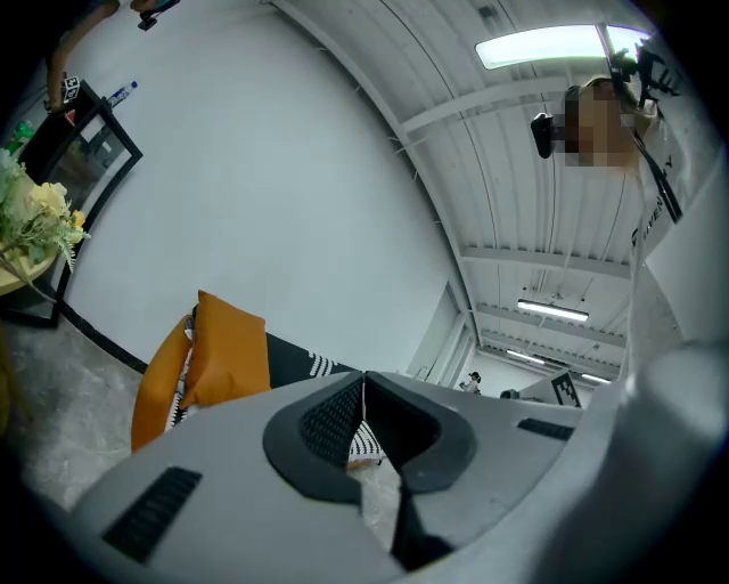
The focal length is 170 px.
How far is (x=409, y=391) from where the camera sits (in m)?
0.08

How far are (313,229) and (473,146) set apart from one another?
1.68 meters

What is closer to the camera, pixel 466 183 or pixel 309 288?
pixel 309 288

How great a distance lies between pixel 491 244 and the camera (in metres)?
2.06

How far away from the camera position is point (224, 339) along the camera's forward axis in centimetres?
54.1

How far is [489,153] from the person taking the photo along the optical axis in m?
1.15

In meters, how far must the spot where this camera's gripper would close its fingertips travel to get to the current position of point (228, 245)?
1.08

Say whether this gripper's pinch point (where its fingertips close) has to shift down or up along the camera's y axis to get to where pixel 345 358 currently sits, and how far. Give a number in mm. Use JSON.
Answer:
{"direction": "down", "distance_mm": 566}

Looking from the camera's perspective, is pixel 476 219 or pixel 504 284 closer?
pixel 476 219

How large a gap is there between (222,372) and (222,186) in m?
0.95

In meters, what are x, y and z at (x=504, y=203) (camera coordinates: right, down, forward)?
(1.561, -0.954, 1.480)

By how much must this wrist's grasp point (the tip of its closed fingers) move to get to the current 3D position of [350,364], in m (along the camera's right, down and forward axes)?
(-0.131, 0.640, 1.394)

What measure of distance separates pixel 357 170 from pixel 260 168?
768 millimetres

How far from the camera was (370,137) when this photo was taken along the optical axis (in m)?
1.29

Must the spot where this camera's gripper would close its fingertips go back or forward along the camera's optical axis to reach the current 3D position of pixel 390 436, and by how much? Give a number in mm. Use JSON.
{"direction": "back", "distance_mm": 30}

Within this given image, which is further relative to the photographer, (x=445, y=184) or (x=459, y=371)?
(x=459, y=371)

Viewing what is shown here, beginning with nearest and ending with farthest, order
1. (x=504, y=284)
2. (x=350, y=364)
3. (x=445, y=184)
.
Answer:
(x=350, y=364) < (x=445, y=184) < (x=504, y=284)

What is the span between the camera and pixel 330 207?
118.3cm

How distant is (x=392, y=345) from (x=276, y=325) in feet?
4.23

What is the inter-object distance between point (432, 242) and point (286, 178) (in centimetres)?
184.7

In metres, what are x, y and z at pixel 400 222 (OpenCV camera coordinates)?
(0.378, -0.684, 1.684)

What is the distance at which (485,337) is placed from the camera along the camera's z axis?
429.1cm

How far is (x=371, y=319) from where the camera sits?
1.61 meters

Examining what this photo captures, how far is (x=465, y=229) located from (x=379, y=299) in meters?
1.66

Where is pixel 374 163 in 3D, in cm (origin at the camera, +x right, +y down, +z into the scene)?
(9.7, -115.0, 136.7)

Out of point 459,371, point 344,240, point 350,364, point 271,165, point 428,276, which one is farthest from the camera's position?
point 459,371

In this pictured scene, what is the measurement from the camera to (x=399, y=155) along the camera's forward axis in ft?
5.09
